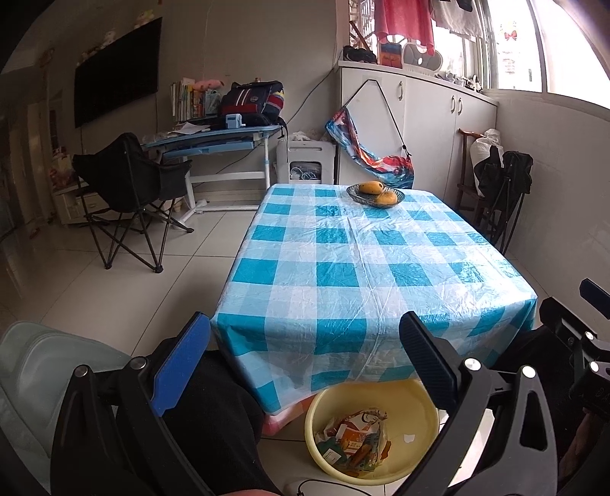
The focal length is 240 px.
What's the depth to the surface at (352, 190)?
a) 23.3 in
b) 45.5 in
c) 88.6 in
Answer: a
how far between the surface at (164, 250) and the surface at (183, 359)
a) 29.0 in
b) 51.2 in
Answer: b
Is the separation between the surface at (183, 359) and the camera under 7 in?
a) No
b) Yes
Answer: b
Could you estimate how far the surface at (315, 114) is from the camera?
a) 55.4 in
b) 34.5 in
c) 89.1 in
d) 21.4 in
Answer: a
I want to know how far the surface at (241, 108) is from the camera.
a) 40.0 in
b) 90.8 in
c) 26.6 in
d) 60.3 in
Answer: a
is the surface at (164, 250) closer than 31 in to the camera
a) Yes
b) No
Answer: b
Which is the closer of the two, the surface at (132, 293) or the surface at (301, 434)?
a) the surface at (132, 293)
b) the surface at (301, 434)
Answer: b
